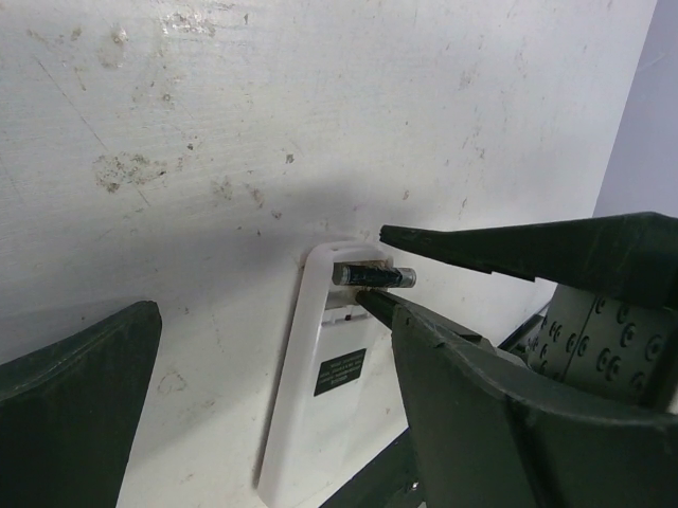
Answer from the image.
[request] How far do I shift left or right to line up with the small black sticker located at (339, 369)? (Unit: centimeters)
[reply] For the small black sticker located at (339, 369): 2.9 centimeters to the right.
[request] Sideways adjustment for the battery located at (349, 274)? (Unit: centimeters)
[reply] That's 3.1 centimeters to the right.
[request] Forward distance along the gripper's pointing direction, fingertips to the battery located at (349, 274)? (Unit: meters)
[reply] Around 0.039 meters to go.
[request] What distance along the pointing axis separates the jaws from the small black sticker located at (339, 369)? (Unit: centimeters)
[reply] Something like 1.6 centimeters.
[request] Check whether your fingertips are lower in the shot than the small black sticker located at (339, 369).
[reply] No.
